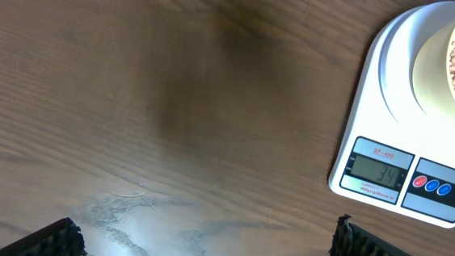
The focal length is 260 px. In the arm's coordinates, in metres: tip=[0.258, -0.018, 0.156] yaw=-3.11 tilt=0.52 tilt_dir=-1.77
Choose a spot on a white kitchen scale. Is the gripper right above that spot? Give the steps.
White kitchen scale: pixel (399, 168)
Going straight down, the gripper lands at: (185, 187)
Error right in the image ≈ 0.217 m
Error up in the image ≈ 0.021 m
Image right, in the arm's axes = (cos(yaw), sin(yaw)) = (cos(-3.11), sin(-3.11)) = (-1.000, -0.032)
Image up, in the arm's axes = (-sin(yaw), cos(yaw)) = (0.032, -1.000)
Move = error right * image right + error up * image up = 0.217 * (-1.000, -0.032) + 0.021 * (0.032, -1.000) = (-0.216, -0.028) m
Target = tip + move = (0.258, -0.018) + (-0.216, -0.028) = (0.042, -0.046) m
Length of the move = sqrt((-0.216)^2 + (-0.028)^2) = 0.218 m
Lined up (within 0.02 m)? 0.218 >= 0.02, so no
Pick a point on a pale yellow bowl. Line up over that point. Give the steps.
Pale yellow bowl: pixel (434, 91)
Going straight down, the gripper lands at: (185, 187)
Error right in the image ≈ 0.213 m
Error up in the image ≈ 0.089 m
Image right, in the arm's axes = (cos(yaw), sin(yaw)) = (cos(-3.11), sin(-3.11)) = (-1.000, -0.032)
Image up, in the arm's axes = (-sin(yaw), cos(yaw)) = (0.032, -1.000)
Move = error right * image right + error up * image up = 0.213 * (-1.000, -0.032) + 0.089 * (0.032, -1.000) = (-0.210, -0.096) m
Target = tip + move = (0.258, -0.018) + (-0.210, -0.096) = (0.048, -0.114) m
Length of the move = sqrt((-0.210)^2 + (-0.096)^2) = 0.231 m
Lined up before moving (within 0.02 m)? 0.231 >= 0.02, so no
